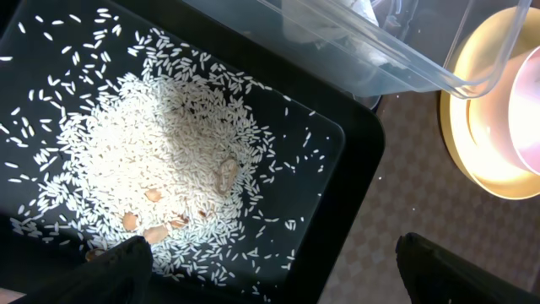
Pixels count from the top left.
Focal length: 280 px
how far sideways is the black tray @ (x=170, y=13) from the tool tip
Left: 6.8cm.

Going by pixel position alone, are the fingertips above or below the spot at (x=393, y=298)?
Above.

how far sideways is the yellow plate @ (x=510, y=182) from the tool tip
Right: 25.1cm.

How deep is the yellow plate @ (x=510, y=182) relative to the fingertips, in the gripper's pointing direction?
17.2cm.

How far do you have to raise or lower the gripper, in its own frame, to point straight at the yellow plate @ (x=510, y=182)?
Down: 8.2cm.

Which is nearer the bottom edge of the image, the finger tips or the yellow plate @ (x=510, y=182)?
The finger tips.

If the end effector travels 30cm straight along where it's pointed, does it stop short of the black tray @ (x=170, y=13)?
No.

